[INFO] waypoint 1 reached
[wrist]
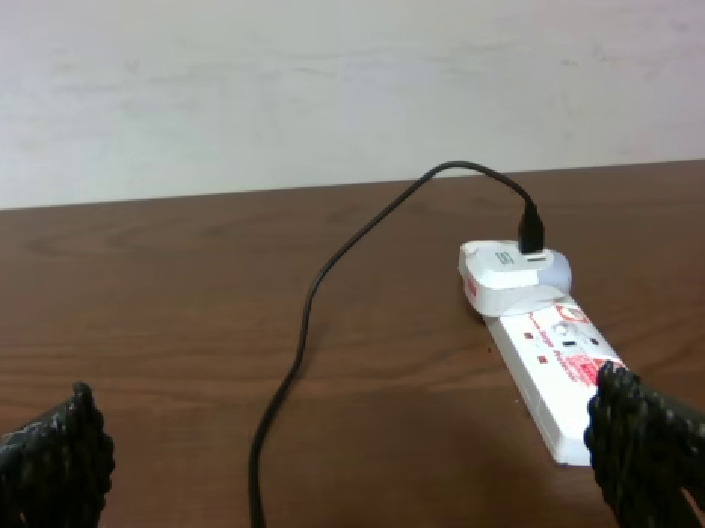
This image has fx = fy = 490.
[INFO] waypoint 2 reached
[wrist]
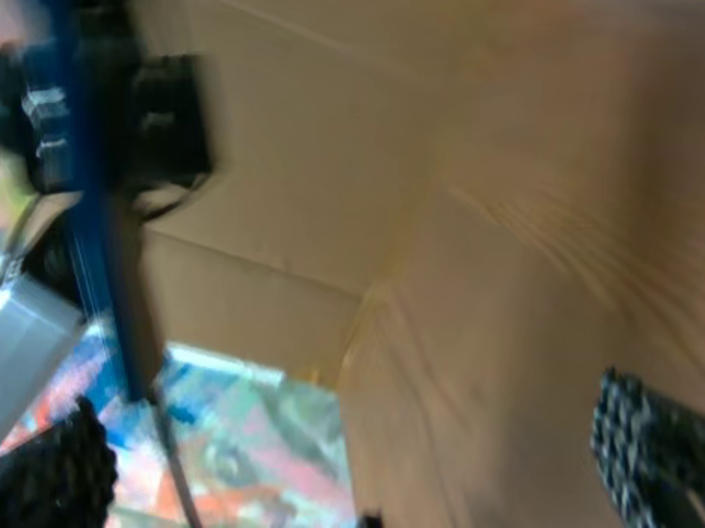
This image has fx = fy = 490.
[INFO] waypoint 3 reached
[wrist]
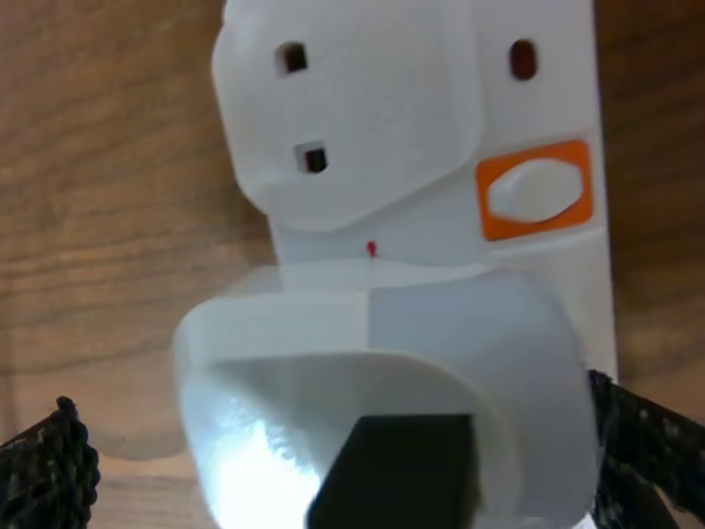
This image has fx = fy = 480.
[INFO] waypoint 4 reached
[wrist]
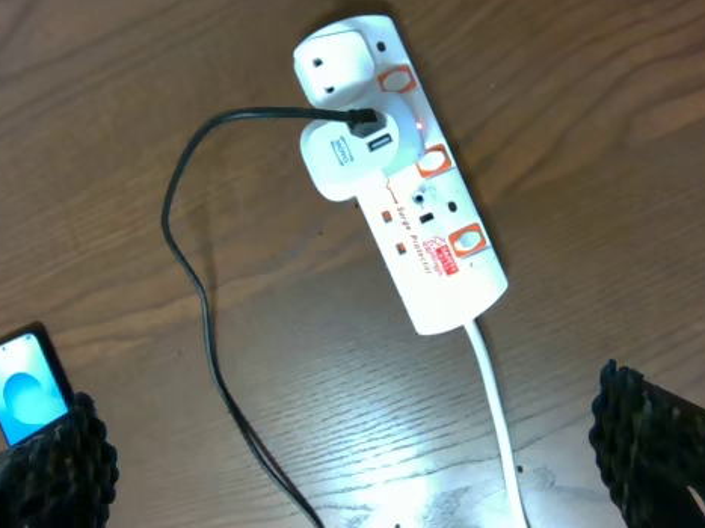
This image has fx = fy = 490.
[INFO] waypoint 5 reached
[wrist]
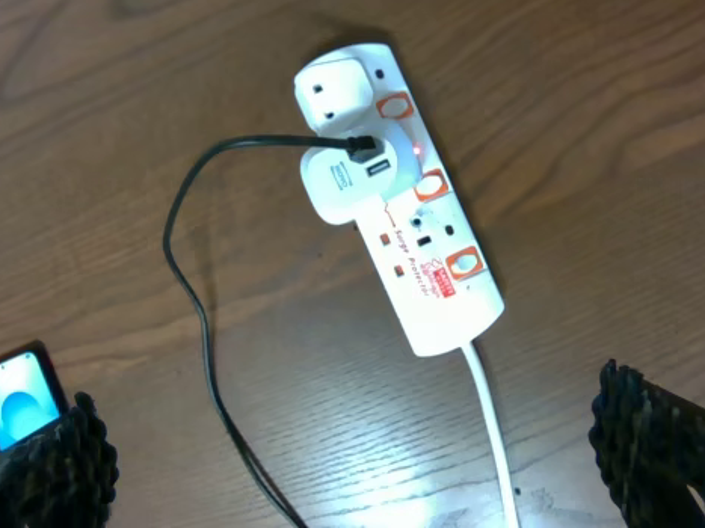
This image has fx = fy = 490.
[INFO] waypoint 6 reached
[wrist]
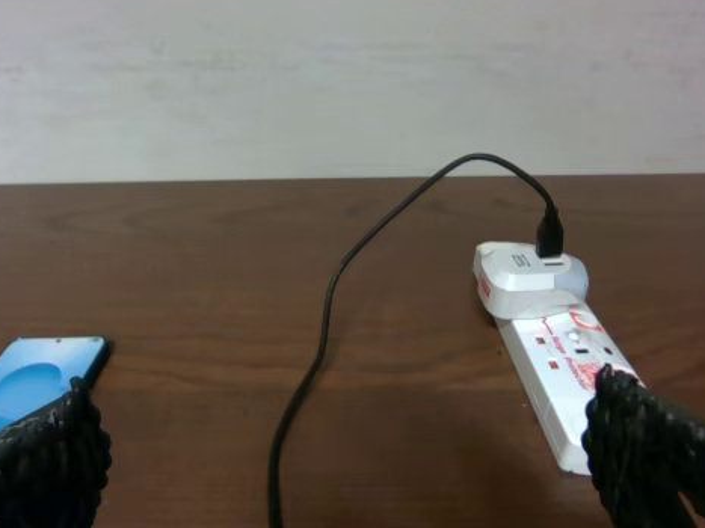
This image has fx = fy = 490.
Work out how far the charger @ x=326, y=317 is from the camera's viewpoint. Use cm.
roughly 35.6 cm
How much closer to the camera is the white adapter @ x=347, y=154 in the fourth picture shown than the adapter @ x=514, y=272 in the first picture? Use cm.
4.9 cm
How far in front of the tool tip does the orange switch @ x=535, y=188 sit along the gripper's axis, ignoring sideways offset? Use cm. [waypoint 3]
roughly 1.3 cm
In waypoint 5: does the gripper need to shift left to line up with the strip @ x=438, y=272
no
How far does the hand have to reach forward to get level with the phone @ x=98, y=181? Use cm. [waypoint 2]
roughly 8.7 cm
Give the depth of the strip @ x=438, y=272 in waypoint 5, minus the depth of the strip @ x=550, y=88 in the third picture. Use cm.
23.0 cm
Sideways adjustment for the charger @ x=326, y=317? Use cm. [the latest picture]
left 0.8 cm
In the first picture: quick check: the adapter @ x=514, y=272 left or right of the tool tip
right
